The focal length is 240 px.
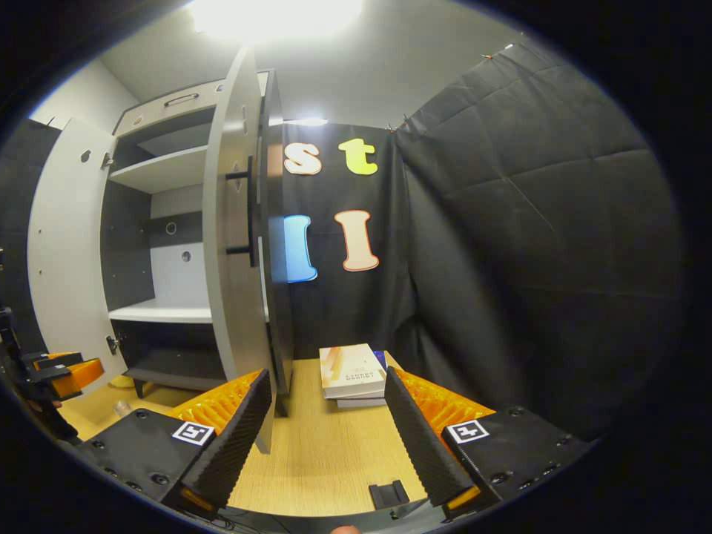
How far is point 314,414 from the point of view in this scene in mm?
510

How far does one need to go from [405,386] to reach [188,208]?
31.86 inches

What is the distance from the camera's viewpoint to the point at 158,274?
0.590 meters

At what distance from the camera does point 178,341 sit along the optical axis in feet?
2.156

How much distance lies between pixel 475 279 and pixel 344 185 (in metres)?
0.721

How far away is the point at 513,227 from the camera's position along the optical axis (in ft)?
2.003

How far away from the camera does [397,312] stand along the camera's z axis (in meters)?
1.061

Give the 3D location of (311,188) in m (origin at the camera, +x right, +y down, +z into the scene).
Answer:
(-0.185, -0.395, 0.972)

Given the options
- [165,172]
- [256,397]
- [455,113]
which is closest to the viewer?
[256,397]

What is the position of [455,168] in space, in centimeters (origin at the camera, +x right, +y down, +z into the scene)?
(40.4, -43.4, 80.0)

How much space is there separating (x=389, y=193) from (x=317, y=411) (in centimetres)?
107.4

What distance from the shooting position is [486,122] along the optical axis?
590 mm

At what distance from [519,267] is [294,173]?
970 mm

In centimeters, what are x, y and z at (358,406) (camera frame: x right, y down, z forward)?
(2.1, 43.5, 54.7)

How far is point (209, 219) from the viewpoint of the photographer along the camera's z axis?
0.658 ft

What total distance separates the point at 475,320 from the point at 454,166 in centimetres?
66.7

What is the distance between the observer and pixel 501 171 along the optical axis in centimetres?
60.7

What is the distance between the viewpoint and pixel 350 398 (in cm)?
54.2

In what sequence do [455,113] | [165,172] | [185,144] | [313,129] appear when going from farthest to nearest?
[313,129]
[455,113]
[185,144]
[165,172]

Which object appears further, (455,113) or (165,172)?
(455,113)

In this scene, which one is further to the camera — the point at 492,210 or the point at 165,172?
the point at 492,210

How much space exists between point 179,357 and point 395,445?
0.712 meters

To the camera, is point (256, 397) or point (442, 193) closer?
point (256, 397)
